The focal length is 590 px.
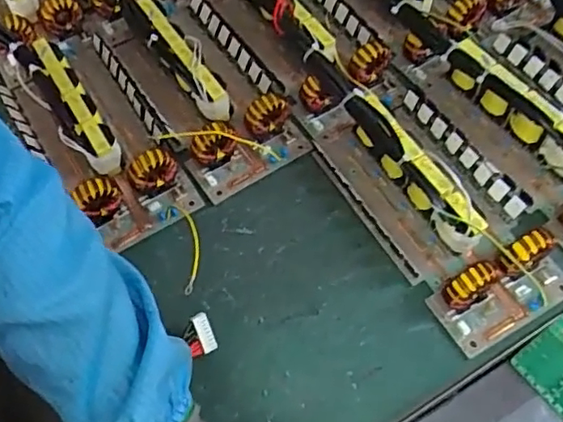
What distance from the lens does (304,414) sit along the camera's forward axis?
20.41 inches

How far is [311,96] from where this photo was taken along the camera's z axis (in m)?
0.656

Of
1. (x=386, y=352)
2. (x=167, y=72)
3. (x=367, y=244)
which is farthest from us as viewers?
(x=167, y=72)

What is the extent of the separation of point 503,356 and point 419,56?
14.12 inches

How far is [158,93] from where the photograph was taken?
73.9 centimetres

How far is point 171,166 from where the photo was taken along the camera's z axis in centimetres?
60.2

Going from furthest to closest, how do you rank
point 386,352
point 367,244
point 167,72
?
point 167,72 → point 367,244 → point 386,352

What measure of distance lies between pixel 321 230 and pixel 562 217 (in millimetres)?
237

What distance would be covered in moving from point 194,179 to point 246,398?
23.9 cm

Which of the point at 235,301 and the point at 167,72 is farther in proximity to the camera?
the point at 167,72

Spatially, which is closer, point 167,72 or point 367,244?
point 367,244

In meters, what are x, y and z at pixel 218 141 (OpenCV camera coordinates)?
(-0.066, -0.073, 0.611)

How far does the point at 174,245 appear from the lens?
1.956 feet

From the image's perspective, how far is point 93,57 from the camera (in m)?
0.723

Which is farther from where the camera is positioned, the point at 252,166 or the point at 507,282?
the point at 252,166

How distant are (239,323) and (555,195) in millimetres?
353

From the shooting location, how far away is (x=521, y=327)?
54.9cm

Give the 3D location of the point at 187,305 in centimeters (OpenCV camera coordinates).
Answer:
(-9.2, 9.3, 57.1)

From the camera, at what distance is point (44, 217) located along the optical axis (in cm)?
33.4

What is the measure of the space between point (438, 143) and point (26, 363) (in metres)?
0.476

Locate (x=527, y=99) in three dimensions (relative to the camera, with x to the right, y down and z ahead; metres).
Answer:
(0.256, -0.117, 0.623)

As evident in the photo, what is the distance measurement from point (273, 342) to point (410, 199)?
0.204 meters

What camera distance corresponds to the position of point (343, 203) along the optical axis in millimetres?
619
